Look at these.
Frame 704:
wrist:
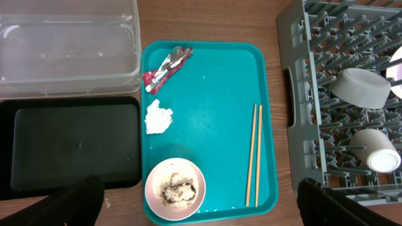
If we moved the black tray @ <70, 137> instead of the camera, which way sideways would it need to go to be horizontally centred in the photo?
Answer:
right
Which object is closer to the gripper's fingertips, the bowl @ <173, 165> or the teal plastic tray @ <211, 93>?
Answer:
bowl
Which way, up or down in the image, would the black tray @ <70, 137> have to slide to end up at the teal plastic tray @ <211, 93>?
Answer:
up
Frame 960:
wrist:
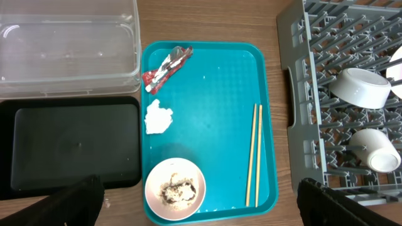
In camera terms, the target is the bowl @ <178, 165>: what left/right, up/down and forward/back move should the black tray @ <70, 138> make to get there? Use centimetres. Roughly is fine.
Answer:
23 to the right, 6 down, 0 forward
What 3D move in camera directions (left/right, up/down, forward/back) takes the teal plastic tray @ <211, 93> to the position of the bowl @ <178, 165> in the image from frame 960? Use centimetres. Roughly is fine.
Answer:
7 to the left, 16 down, 6 back
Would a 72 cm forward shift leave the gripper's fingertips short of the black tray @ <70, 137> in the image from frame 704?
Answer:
No.
